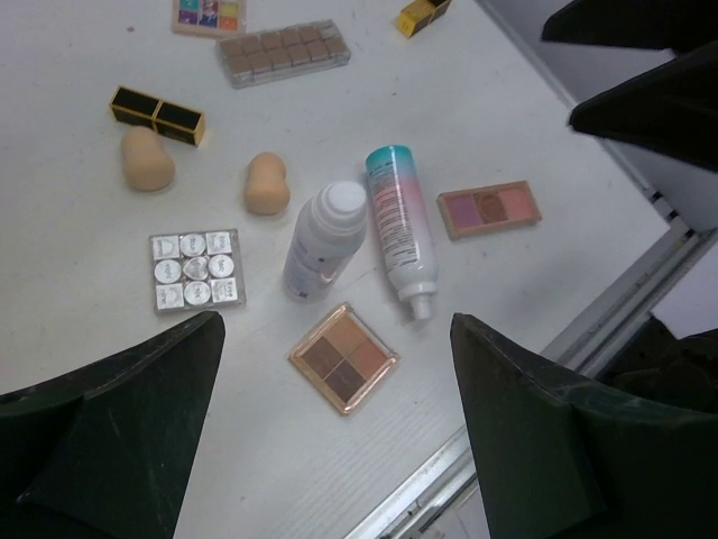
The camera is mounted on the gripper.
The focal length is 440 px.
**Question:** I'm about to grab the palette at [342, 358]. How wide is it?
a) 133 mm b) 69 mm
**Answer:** b

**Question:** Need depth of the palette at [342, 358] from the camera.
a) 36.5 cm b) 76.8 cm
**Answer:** a

